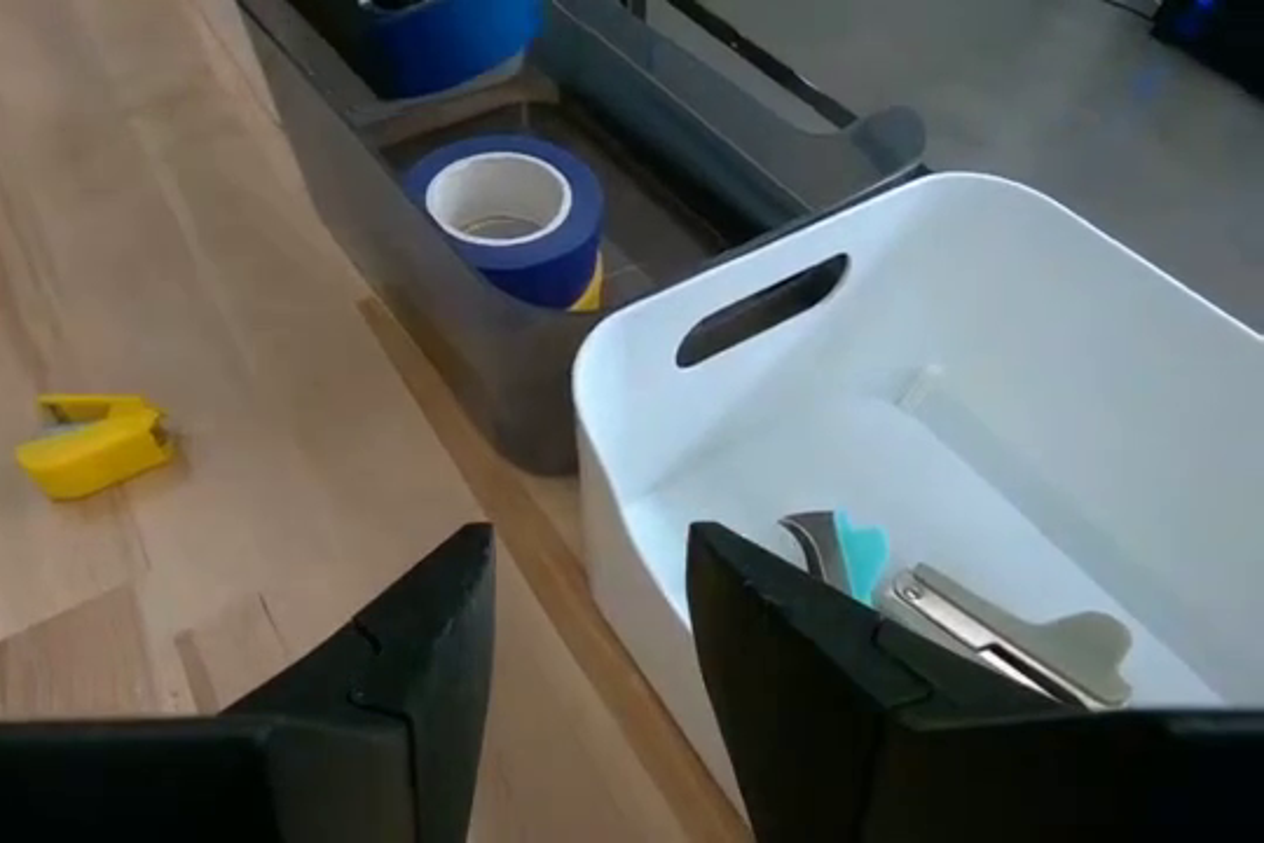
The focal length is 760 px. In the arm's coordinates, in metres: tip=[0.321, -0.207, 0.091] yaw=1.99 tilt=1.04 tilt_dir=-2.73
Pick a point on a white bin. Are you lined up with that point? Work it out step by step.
White bin: pixel (1007, 399)
Spot straight below the gripper: (573, 753)
Gap right in the picture ~ 0.126 m
Gap up in the picture ~ 0.086 m
Picture right, in the arm's axes = (cos(yaw), sin(yaw)) = (cos(1.99), sin(1.99)) = (-0.407, 0.913)
Picture up, in the arm's axes = (-sin(yaw), cos(yaw)) = (-0.913, -0.407)
Move = gap right * picture right + gap up * picture up = 0.126 * (-0.407, 0.913) + 0.086 * (-0.913, -0.407) = (-0.130, 0.080) m
New position = tip + move = (0.321, -0.207) + (-0.130, 0.080) = (0.191, -0.127) m
Length of the move = sqrt((-0.130)**2 + 0.080**2) = 0.153 m
Lined up (within 0.02 m)? 0.153 >= 0.02, so no
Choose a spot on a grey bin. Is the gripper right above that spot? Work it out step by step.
Grey bin: pixel (715, 174)
Spot straight below the gripper: (573, 753)
Gap right in the picture ~ 0.060 m
Gap up in the picture ~ 0.200 m
Picture right, in the arm's axes = (cos(yaw), sin(yaw)) = (cos(1.99), sin(1.99)) = (-0.407, 0.913)
Picture up, in the arm's axes = (-sin(yaw), cos(yaw)) = (-0.913, -0.407)
Move = gap right * picture right + gap up * picture up = 0.060 * (-0.407, 0.913) + 0.200 * (-0.913, -0.407) = (-0.207, -0.027) m
New position = tip + move = (0.321, -0.207) + (-0.207, -0.027) = (0.114, -0.234) m
Length of the move = sqrt((-0.207)**2 + (-0.027)**2) = 0.209 m
Lined up (within 0.02 m)? 0.209 >= 0.02, so no
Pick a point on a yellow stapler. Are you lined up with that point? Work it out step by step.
Yellow stapler: pixel (106, 441)
Spot straight below the gripper: (573, 753)
Gap right in the picture ~ -0.133 m
Gap up in the picture ~ 0.079 m
Picture right, in the arm's axes = (cos(yaw), sin(yaw)) = (cos(1.99), sin(1.99)) = (-0.407, 0.913)
Picture up, in the arm's axes = (-sin(yaw), cos(yaw)) = (-0.913, -0.407)
Move = gap right * picture right + gap up * picture up = -0.133 * (-0.407, 0.913) + 0.079 * (-0.913, -0.407) = (-0.018, -0.154) m
New position = tip + move = (0.321, -0.207) + (-0.018, -0.154) = (0.303, -0.361) m
Length of the move = sqrt((-0.018)**2 + (-0.154)**2) = 0.155 m
Lined up (within 0.02 m)? 0.155 >= 0.02, so no
